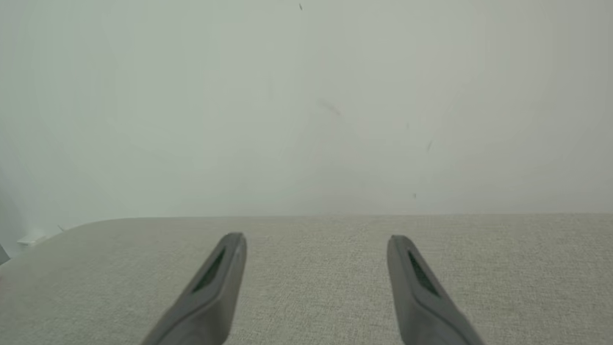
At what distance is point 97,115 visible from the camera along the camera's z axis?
31.47 inches

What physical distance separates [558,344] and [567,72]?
420mm

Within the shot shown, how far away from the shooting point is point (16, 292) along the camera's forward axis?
1.272ft

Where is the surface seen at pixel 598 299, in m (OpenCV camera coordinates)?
(0.181, 0.078, 0.209)

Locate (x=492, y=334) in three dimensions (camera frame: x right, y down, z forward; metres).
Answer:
(0.110, 0.095, 0.203)

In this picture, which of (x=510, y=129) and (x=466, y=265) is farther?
(x=510, y=129)

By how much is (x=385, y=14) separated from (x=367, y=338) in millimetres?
452

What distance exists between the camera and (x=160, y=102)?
28.55 inches

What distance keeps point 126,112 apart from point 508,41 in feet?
2.329

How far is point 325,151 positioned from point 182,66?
30.3cm

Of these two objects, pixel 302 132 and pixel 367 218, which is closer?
pixel 367 218

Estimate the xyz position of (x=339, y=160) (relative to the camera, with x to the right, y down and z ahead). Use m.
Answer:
(0.059, -0.020, 0.645)

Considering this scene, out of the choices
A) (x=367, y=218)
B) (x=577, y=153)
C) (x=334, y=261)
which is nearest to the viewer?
(x=334, y=261)

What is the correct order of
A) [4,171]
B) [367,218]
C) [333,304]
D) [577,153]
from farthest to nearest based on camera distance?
[4,171]
[577,153]
[367,218]
[333,304]

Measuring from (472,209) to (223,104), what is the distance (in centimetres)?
47.8

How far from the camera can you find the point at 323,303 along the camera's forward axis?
25.8cm

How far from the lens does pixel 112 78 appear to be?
740 mm

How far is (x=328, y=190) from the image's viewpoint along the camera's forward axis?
2.232 feet

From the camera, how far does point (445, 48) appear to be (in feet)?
1.677

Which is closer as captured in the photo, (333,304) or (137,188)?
(333,304)

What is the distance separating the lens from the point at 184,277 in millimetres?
334

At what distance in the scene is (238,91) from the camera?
0.656 meters

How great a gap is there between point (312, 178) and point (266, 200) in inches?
4.75
